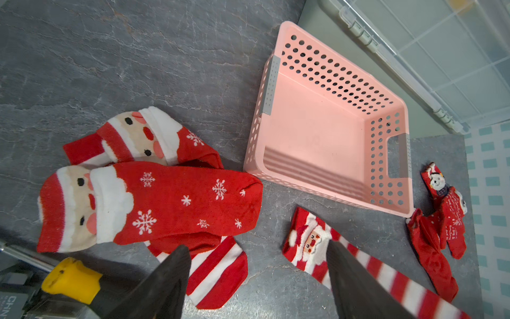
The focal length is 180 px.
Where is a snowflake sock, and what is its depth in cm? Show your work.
Location: (144, 135)
Edges: (143, 109), (143, 160)
Span in the image = 160 - 109 = 51 px
Physical span ≈ 5.7 cm
Depth = focal length · physical span / span in the image = 180 · 5.7 / 51 = 20.1 cm
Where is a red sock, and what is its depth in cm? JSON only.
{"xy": [153, 201], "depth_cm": 19.0}
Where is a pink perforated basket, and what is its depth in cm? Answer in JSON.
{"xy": [328, 116], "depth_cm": 36.3}
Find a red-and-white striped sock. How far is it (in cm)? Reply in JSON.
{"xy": [218, 270], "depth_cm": 22.8}
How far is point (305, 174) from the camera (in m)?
0.32
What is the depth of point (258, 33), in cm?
33.1
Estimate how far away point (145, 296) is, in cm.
6.2
